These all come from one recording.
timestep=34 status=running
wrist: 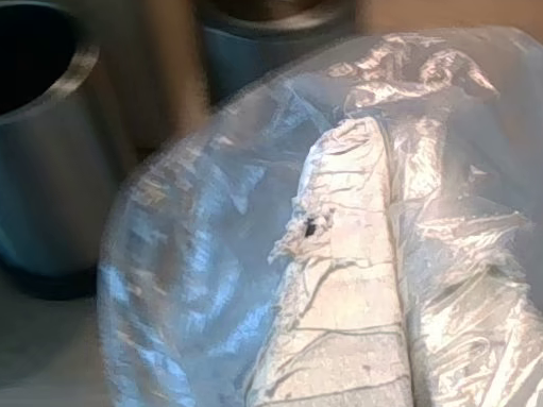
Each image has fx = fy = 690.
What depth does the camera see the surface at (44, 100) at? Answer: 27.2 inches
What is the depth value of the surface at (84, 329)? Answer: 34.6 inches
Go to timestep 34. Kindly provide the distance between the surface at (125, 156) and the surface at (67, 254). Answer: 5.5 inches
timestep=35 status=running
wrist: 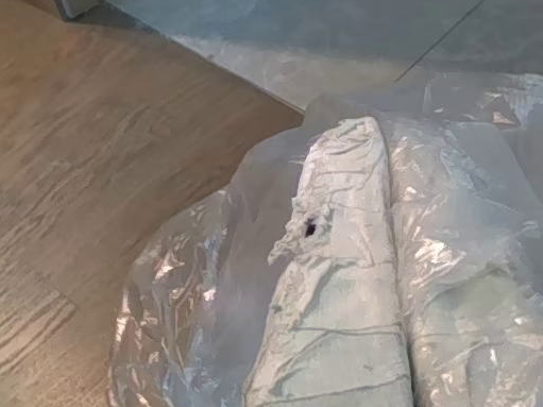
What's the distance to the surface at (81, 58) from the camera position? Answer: 47.9 inches
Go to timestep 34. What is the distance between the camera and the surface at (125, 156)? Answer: 33.9 inches
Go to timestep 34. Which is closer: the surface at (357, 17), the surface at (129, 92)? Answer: the surface at (357, 17)
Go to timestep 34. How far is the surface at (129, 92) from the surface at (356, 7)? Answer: 14.2 inches
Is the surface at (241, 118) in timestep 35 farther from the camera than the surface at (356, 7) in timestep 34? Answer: yes
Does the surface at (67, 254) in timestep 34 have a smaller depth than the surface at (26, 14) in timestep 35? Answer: yes
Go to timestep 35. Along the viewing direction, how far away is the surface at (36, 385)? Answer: 33.4 inches
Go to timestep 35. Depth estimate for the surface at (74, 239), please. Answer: 38.4 inches
